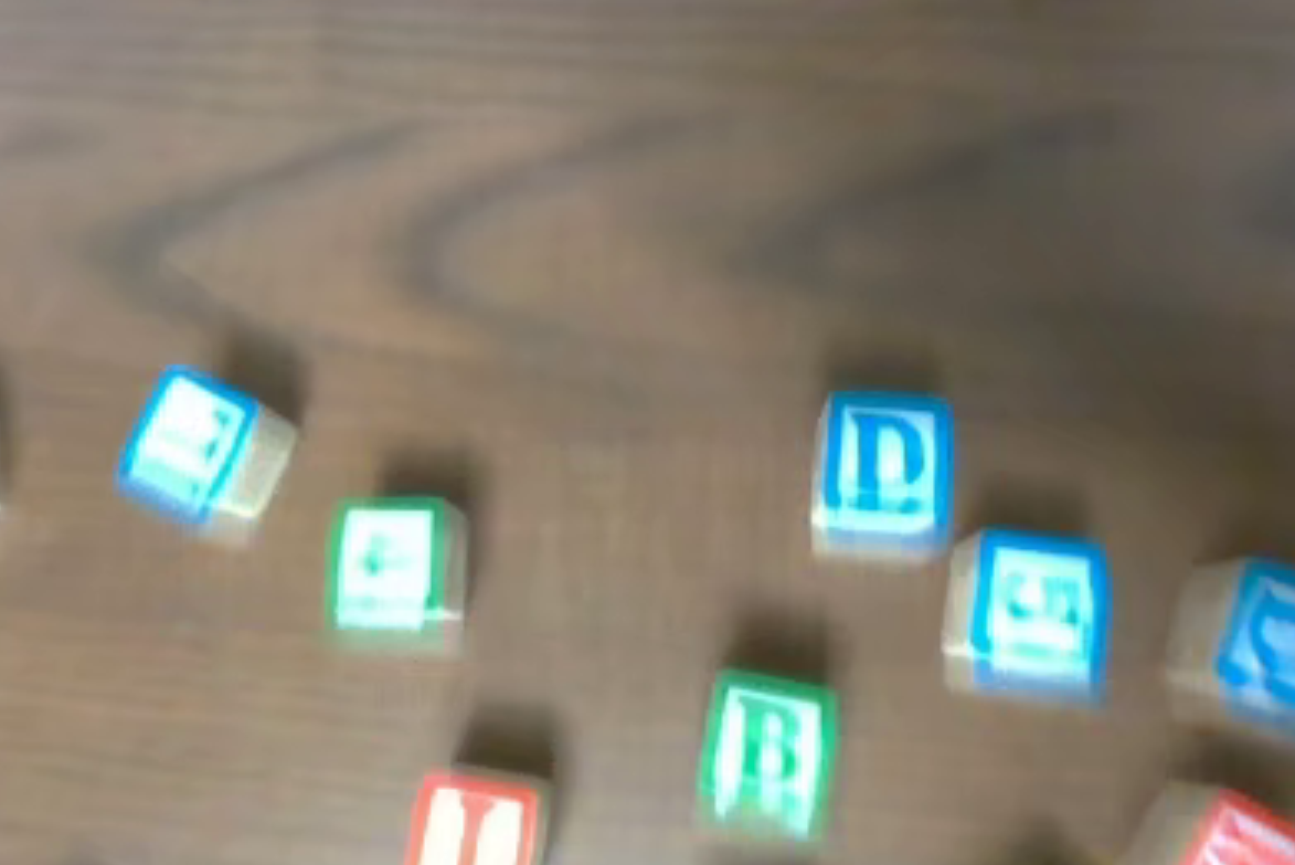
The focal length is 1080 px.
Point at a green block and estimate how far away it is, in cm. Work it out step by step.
Pixel: (770, 717)
Edges: (707, 745), (831, 767)
Size in the image = √((831 − 707)² + (767 − 745)²) = 126 px
True size ≈ 3.0 cm
Depth = focal length × true size / size in the image = 1080 × 3.0 / 126 = 25.7 cm
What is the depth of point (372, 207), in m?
0.321
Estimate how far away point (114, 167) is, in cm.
33.2
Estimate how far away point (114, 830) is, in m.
0.313
